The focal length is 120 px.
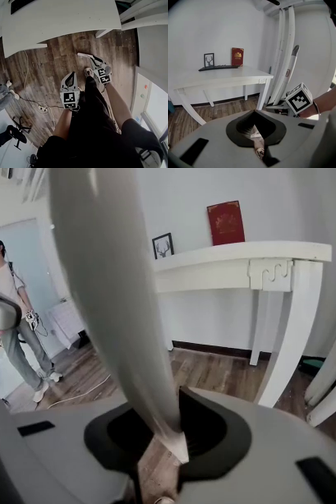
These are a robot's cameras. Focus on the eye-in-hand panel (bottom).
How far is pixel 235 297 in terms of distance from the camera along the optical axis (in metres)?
0.68

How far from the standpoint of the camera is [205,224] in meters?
0.53

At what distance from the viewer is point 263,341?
28.10 inches

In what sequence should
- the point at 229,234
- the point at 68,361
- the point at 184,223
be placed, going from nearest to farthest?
the point at 229,234
the point at 184,223
the point at 68,361

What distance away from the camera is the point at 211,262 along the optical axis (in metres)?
0.19

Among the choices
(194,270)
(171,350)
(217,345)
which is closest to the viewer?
(194,270)

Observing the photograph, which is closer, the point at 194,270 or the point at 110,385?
the point at 194,270

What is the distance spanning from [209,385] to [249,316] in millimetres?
521

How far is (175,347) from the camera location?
120.3cm

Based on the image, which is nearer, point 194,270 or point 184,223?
point 194,270

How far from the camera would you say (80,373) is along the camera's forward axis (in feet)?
3.89

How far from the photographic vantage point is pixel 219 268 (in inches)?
7.32

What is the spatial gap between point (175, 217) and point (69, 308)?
64.87 inches

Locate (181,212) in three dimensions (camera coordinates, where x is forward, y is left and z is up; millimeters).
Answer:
(534, -75, 723)

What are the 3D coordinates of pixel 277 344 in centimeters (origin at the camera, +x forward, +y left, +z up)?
(21.2, -23.4, -2.1)

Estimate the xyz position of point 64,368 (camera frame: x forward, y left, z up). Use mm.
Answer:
(1323, 1320, -424)

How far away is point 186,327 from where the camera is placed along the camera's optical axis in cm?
100.9

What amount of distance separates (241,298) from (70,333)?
1.94 meters

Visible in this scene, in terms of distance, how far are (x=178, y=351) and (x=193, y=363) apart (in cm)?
21.1

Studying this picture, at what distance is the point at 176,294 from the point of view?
2.929ft

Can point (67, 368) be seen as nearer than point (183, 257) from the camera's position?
No

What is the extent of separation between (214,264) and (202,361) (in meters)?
0.88

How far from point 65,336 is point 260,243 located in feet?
6.42
